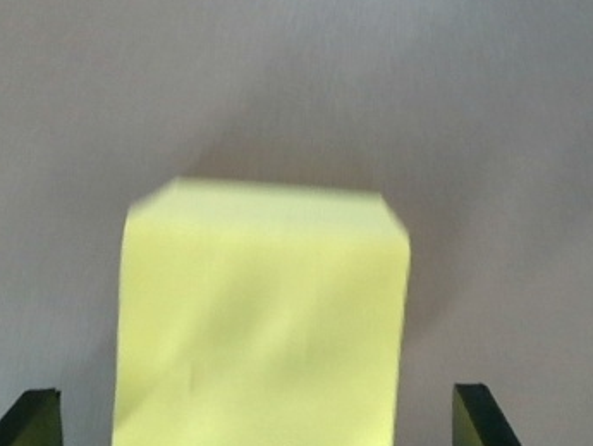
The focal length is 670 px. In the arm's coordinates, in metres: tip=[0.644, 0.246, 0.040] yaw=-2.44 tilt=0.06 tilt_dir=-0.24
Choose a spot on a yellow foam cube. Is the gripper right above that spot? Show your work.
Yellow foam cube: at (260, 341)
Where the gripper would land: (257, 398)
Gap right in the picture: about 0.002 m
Gap up in the picture: about 0.021 m
Picture right, in the arm's axes = (cos(yaw), sin(yaw)) = (cos(-2.44), sin(-2.44)) = (-0.764, -0.645)
Picture up, in the arm's axes = (-sin(yaw), cos(yaw)) = (0.645, -0.764)
Move = gap right * picture right + gap up * picture up = 0.002 * (-0.764, -0.645) + 0.021 * (0.645, -0.764) = (0.012, -0.017) m
Target = tip + move = (0.644, 0.246) + (0.012, -0.017) = (0.656, 0.229) m
Length of the move = sqrt(0.012^2 + (-0.017)^2) = 0.021 m
Lined up (within 0.02 m)? 0.021 >= 0.02, so no
